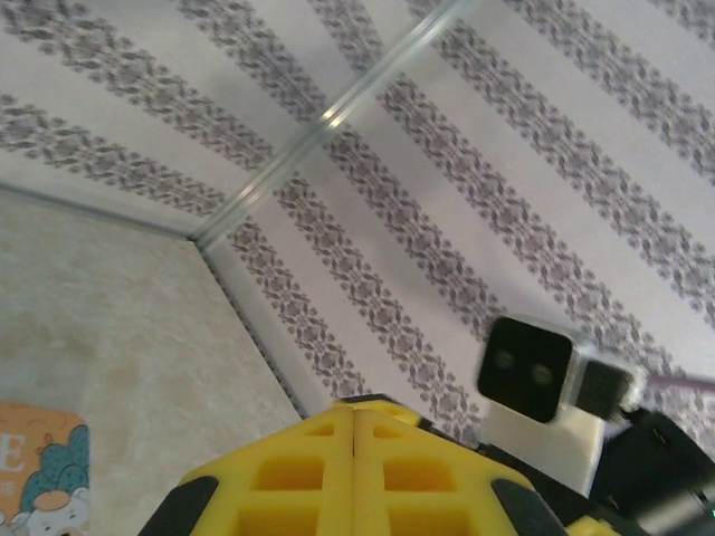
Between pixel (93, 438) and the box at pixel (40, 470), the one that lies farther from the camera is pixel (93, 438).
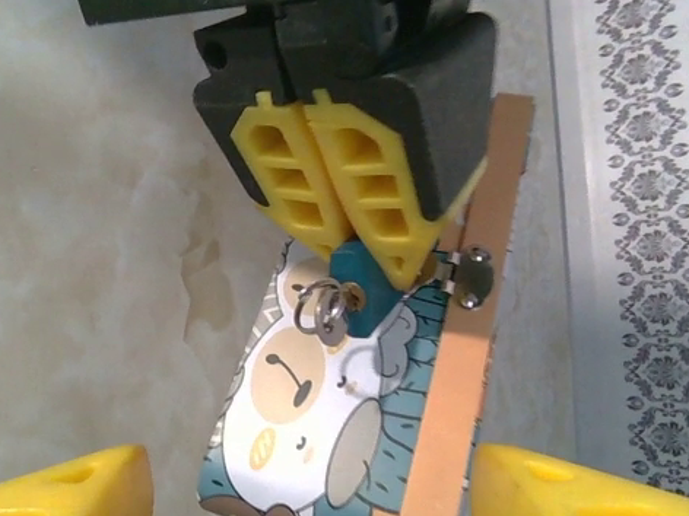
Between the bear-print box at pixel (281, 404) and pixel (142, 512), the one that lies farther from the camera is the bear-print box at pixel (281, 404).
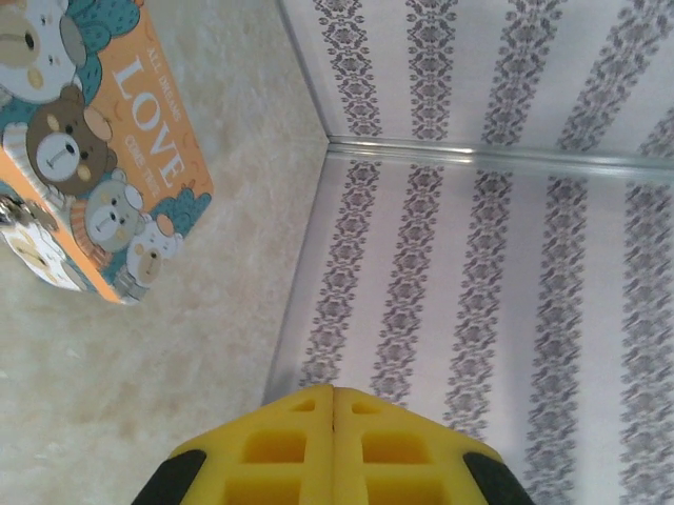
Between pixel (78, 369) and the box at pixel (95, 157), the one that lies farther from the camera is pixel (78, 369).
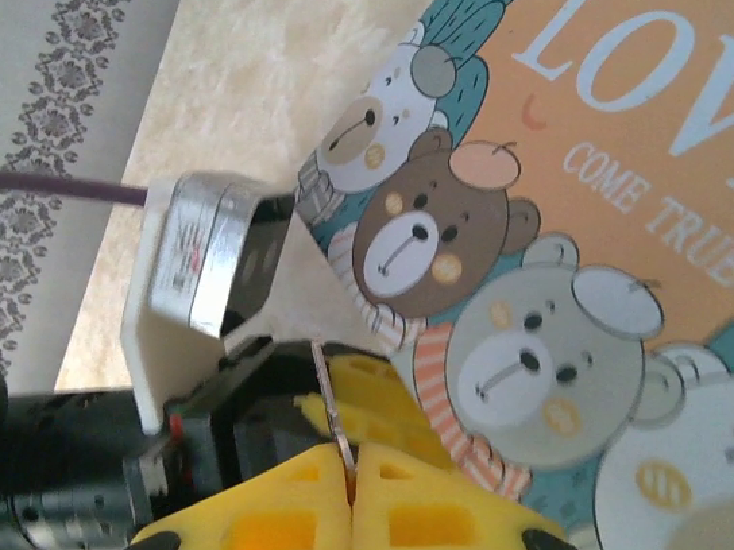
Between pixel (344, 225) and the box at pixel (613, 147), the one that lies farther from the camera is pixel (344, 225).
